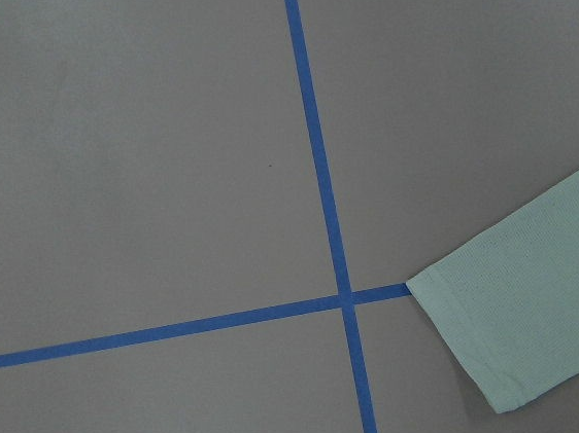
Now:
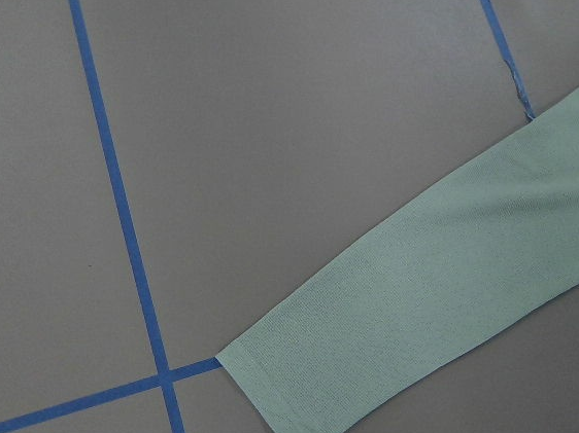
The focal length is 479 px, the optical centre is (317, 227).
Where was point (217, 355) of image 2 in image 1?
[408, 281]
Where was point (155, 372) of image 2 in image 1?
[335, 292]
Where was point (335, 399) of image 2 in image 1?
[543, 348]
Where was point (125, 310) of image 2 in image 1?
[306, 219]
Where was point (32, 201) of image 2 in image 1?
[210, 88]
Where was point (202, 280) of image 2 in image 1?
[395, 193]
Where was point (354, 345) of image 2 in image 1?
[574, 288]
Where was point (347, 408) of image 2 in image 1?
[557, 361]
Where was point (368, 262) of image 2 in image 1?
out of view
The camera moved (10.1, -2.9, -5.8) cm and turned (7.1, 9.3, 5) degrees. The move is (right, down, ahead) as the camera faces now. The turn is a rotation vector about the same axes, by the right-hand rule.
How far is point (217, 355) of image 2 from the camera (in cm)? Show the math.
In image 1: (408, 281)
Lens distortion: small
With the camera's turn undone = (408, 281) rotated by (-7.1, -9.3, -5) degrees = (337, 336)
Parallax in x = 337 − 217 = 120 px
Pixels from centre = 337 − 317 = 20 px
Depth = (focal length × move right − pixels from centre × move ahead) ÷ parallax = (479 × 10.1 − 20 × (-5.8)) ÷ 120 = (4837.9 − (-116)) ÷ 120 = 4953.9 ÷ 120 = 41.3 cm
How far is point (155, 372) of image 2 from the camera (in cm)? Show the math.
In image 1: (335, 292)
Lens distortion: small
With the camera's turn undone = (335, 292) rotated by (-7.1, -9.3, -5) degrees = (265, 356)
Parallax in x = 265 − 155 = 110 px
Pixels from centre = 265 − 317 = -52 px
Depth = (focal length × move right − pixels from centre × move ahead) ÷ parallax = (479 × 10.1 − (-52) × (-5.8)) ÷ 110 = (4837.9 − 301.6) ÷ 110 = 4536.3 ÷ 110 = 41.2 cm
